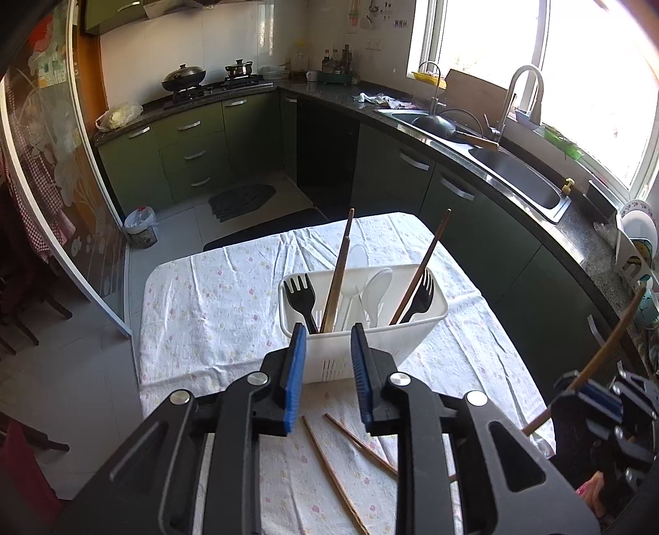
In this picture, how far from the camera is the sink @ <519, 181>? Give it in inches.
29.7

dist the sink @ <519, 181> to the cloth-covered table @ <206, 309>? Give it in inches.
44.0

What's the length of the vector from pixel <261, 205> to the white utensil basket @ <412, 333>? Give it in inches.
65.4

Between pixel <499, 227> and pixel <261, 324>, how far is it? Give it in inches.
25.1

Find the depth of the white utensil basket @ <412, 333>. Give it in inches.
8.3

What distance separates the cloth-covered table @ <206, 309> from the camera? Give it in inches.
14.4

